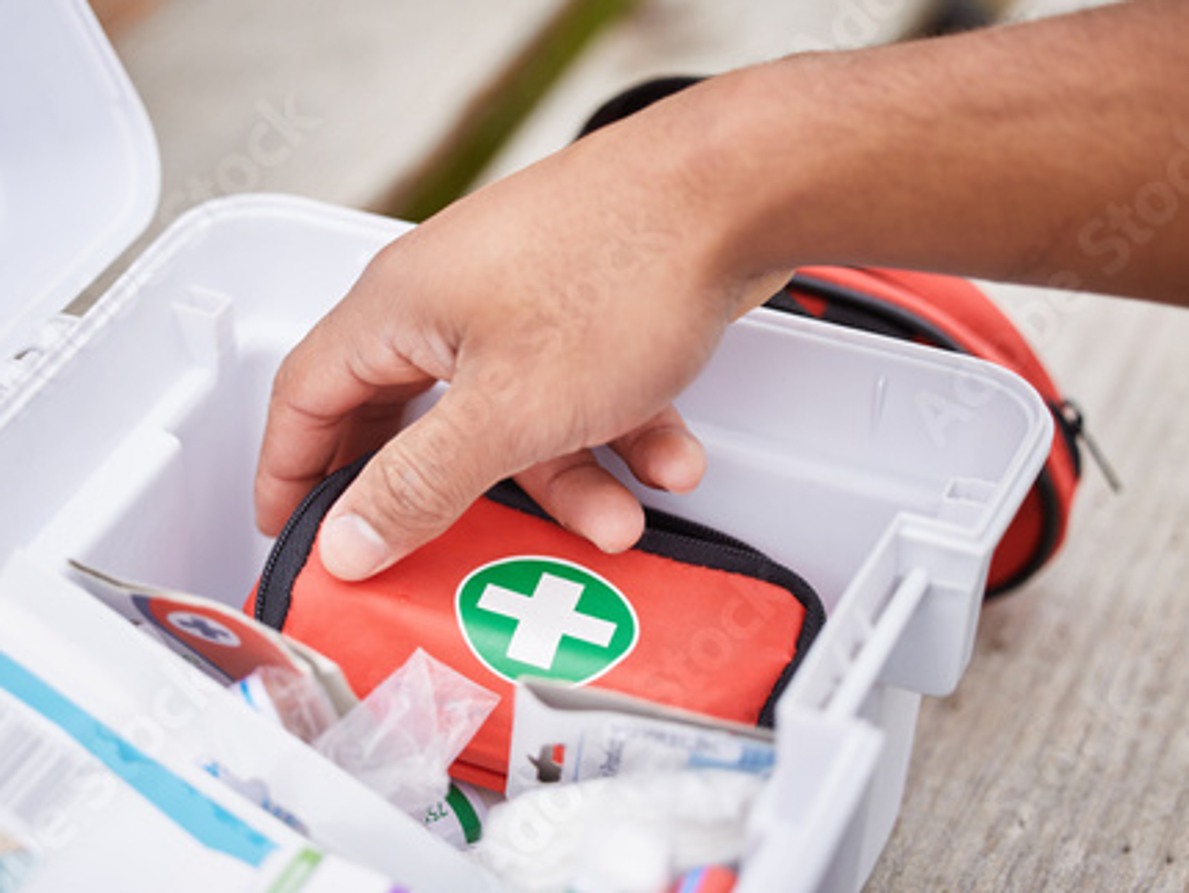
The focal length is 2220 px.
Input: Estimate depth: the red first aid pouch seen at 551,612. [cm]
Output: 55.3cm or so.
